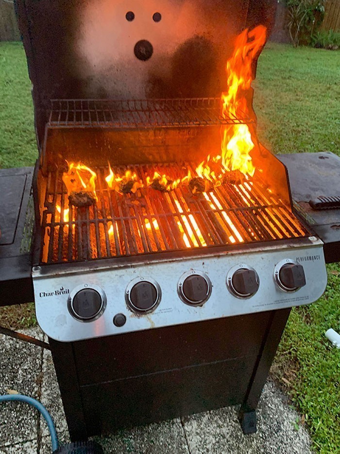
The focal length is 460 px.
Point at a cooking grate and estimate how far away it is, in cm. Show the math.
Pixel: (159, 219)
Endpoints: (42, 223), (291, 213)
Apparent span = √((291 - 42)² + (223 - 213)²) = 249 px
Real span ≈ 67.2 cm
Distance from the camera = focal length · real span / apparent span = 460 · 67.2 / 249 = 124.1 cm
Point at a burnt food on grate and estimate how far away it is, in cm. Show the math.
Pixel: (81, 199)
Endpoints: (68, 199), (95, 199)
Apparent span = 95 - 68 = 27 px
Real span ≈ 7.5 cm
Distance from the camera = focal length · real span / apparent span = 460 · 7.5 / 27 = 127.8 cm
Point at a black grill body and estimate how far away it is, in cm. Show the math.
Pixel: (167, 373)
Endpoints: (60, 392), (274, 352)
Apparent span = √((274 - 60)² + (392 - 352)²) = 218 px
Real span ≈ 65.4 cm
Distance from the camera = focal length · real span / apparent span = 460 · 65.4 / 218 = 138.0 cm
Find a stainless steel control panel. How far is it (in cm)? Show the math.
Pixel: (178, 290)
Endpoints: (37, 310), (324, 271)
Apparent span = √((324 - 37)² + (310 - 271)²) = 290 px
Real span ≈ 70.5 cm
Distance from the camera = focal length · real span / apparent span = 460 · 70.5 / 290 = 111.8 cm
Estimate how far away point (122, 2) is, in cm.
128.9
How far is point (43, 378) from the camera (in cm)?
178.0
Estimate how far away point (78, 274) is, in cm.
108.3
